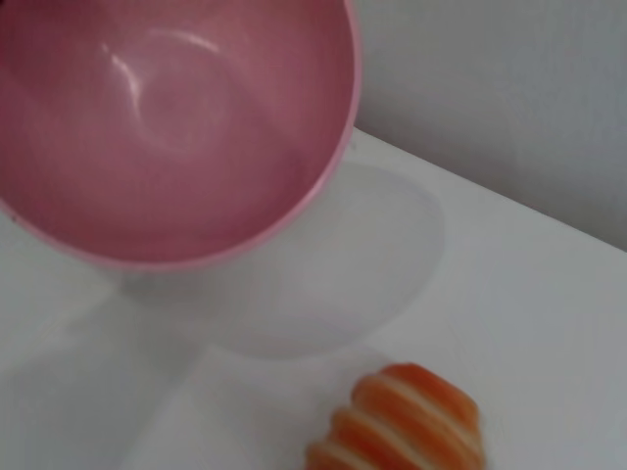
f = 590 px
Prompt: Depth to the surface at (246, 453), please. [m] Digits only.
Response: 0.282

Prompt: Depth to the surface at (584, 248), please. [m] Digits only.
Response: 0.359

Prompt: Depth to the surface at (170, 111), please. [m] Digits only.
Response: 0.297

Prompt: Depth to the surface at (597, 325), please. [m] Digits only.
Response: 0.325

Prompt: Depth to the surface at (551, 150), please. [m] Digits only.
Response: 0.369

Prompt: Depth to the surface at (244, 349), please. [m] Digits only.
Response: 0.320

